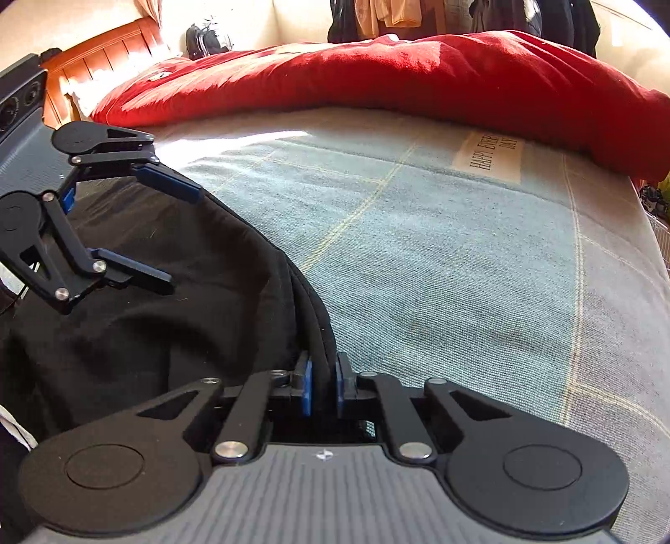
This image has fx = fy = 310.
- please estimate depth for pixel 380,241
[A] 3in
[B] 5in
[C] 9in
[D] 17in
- [C] 9in
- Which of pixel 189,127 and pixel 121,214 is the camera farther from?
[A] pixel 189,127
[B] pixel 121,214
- [A] pixel 189,127
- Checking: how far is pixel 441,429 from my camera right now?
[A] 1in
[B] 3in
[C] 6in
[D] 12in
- [B] 3in
